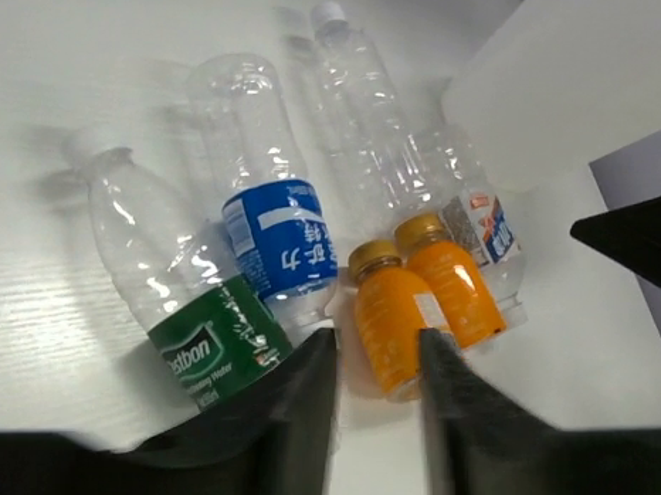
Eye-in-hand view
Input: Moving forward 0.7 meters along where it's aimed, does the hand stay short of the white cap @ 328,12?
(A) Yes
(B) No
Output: B
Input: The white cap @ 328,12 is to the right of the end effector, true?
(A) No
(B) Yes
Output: A
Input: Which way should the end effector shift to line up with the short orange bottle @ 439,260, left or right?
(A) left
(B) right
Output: B
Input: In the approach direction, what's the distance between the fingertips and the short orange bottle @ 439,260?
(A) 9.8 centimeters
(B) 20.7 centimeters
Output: B
